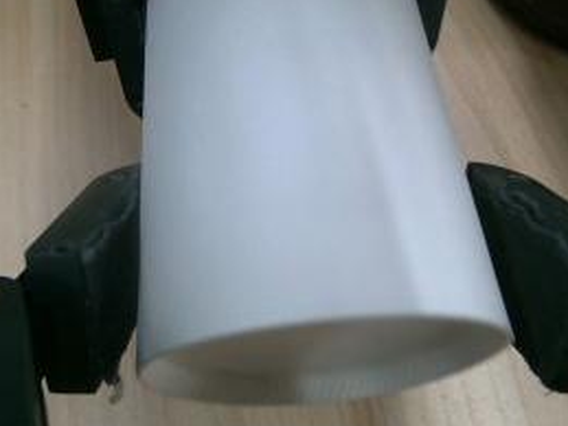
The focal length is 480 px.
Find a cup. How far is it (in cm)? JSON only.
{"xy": [288, 126], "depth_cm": 6.3}
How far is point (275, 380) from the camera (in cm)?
7.7
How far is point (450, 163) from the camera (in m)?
0.070
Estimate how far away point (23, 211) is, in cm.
17.7
